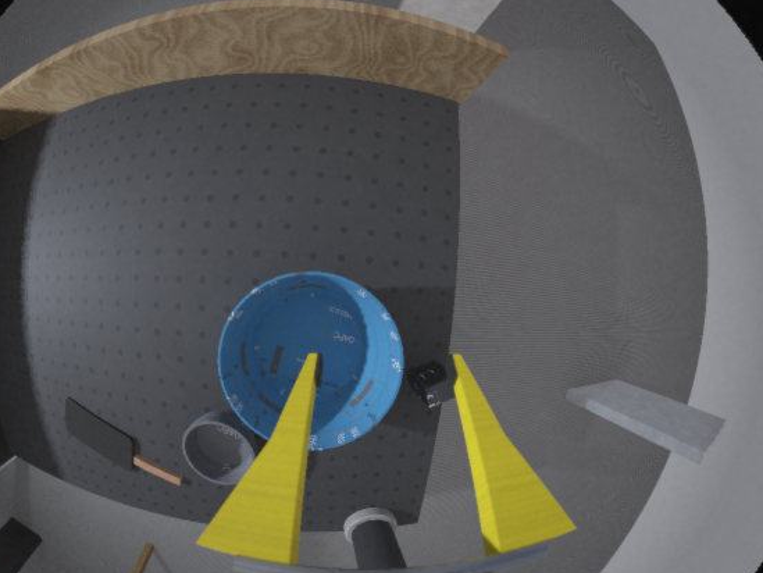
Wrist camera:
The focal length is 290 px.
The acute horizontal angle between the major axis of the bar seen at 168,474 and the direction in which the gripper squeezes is 21 degrees.
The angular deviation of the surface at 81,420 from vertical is 90 degrees.
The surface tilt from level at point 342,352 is 0 degrees.
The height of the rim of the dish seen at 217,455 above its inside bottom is 3.7 centimeters.
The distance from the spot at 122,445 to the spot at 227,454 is 18.8 centimeters.
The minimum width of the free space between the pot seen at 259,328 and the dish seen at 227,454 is 5.1 centimeters.
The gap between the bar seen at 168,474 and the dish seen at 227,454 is 6.9 centimeters.
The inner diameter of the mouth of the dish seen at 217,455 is 9.4 centimeters.
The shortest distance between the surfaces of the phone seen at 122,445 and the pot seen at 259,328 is 24.8 centimeters.
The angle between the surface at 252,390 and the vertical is 19 degrees.
